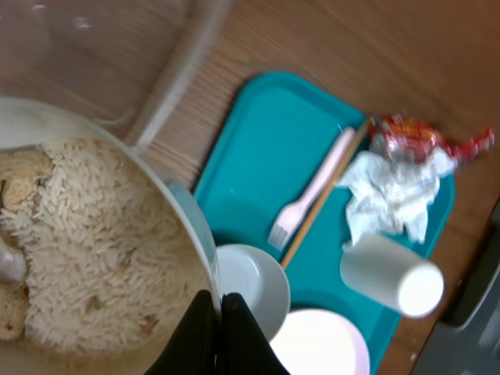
### Is the claim 'the cup is not on the left side of the photo' correct?
[a] yes [b] no
[a] yes

### Suppose someone pokes the cup so it slides right in the picture; does it go toward the centre or away from the centre of the frame?
[a] away from the centre [b] toward the centre
[a] away from the centre

